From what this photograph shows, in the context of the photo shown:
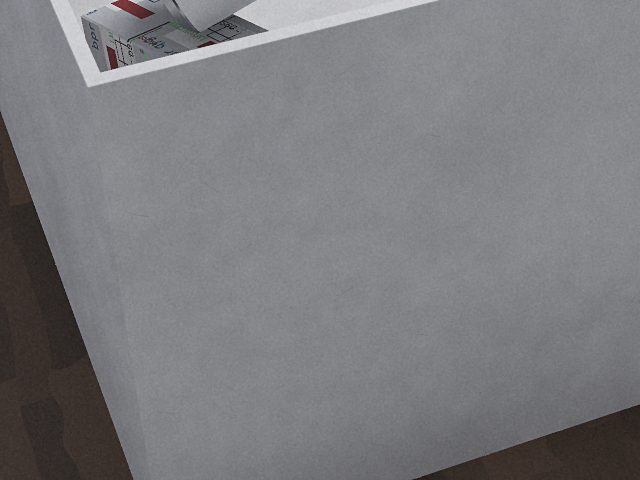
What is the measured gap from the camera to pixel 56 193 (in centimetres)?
54.7

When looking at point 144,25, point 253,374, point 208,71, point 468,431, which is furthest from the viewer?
point 144,25

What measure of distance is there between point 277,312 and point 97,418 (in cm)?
14.4

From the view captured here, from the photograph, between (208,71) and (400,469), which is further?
(400,469)

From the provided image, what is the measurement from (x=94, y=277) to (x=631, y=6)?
0.633 ft

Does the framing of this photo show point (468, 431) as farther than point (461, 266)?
Yes

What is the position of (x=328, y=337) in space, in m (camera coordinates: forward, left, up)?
(0.486, -0.003, -0.031)

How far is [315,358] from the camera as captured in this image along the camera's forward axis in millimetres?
491

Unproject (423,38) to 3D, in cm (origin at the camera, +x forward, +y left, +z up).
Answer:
(41.2, -2.8, 5.5)

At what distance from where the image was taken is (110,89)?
0.38 metres

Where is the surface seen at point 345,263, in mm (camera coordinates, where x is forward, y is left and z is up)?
(464, -8, -7)

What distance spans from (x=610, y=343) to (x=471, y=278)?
0.08 meters

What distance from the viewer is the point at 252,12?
2.484ft

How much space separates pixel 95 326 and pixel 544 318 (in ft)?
0.52

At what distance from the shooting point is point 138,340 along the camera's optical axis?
0.45 metres

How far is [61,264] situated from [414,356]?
0.17 meters

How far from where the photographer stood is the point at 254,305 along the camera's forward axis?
18.17 inches

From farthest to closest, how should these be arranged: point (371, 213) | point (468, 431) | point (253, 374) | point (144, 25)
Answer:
point (144, 25)
point (468, 431)
point (253, 374)
point (371, 213)

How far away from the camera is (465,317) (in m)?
0.51

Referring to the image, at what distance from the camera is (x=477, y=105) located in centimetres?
43.8

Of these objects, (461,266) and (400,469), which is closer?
(461,266)

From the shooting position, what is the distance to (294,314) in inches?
18.56

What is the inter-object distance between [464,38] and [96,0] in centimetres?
38.6
